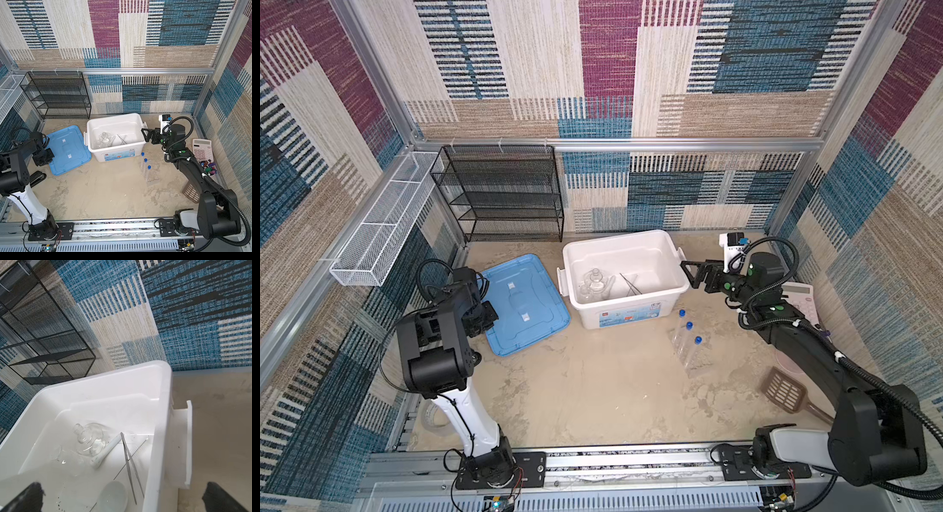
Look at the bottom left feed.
Aligning the TCP with the white bin at (102, 377) requires a shift to the left.
Aligning the TCP with the small white bowl at (112, 500) requires a shift to the left.
Aligning the TCP with the white pestle at (107, 451) requires a shift to the left.
Looking through the camera, the white pestle at (107, 451) is about 0.410 meters away.
The forward distance from the fingertips along the gripper's pointing direction to the white bin at (102, 377) is 0.243 meters.
